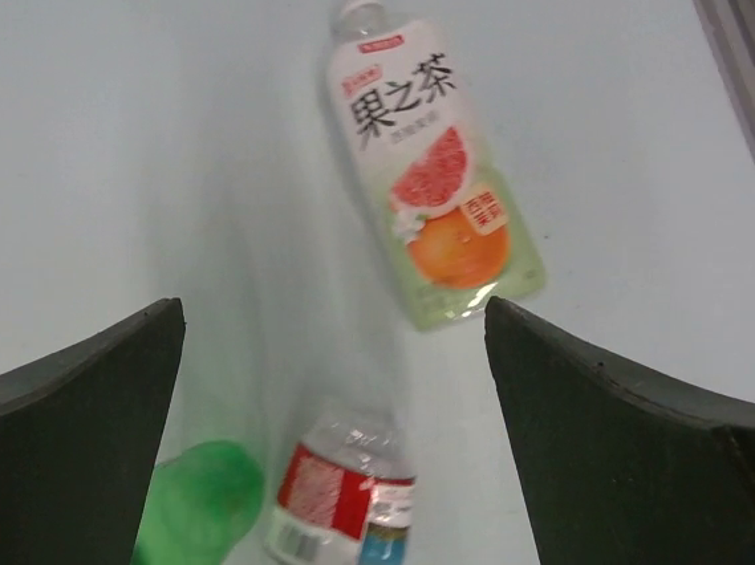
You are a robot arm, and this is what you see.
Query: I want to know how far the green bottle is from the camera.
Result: 0.269m
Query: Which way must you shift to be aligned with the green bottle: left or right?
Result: left
